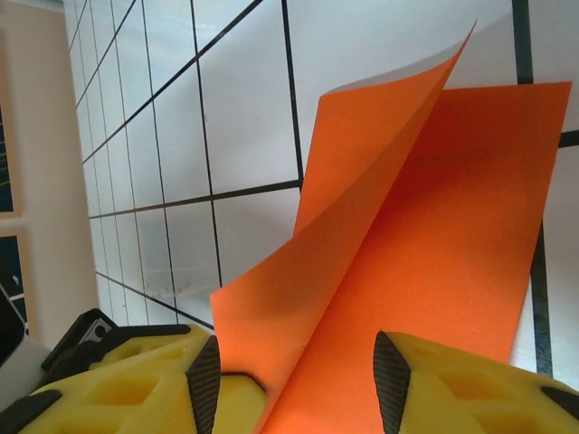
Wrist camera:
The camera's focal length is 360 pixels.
Question: Check which of the point at x=549, y=106 and the point at x=62, y=283 is farther from the camera.
Answer: point at x=62, y=283

Question: is the camera less than 0.2 m away from the point at x=108, y=156
Answer: no

Question: How far off is the point at x=170, y=106 from whoever took this picture, in m?
Answer: 0.299

Question: Camera-to-point at x=245, y=126 range, in m?
Answer: 0.211

Question: How far is the point at x=412, y=372 from where the picture was taken, in m?
Answer: 0.068

Question: I want to know how far the point at x=492, y=310 is from the camera. [m]
Answer: 0.112

Question: Can you measure the point at x=412, y=372 to the point at x=245, y=126, in m?
Answer: 0.174

Question: How far is the point at x=62, y=283 away from the point at x=549, y=106, in m?
Answer: 0.762

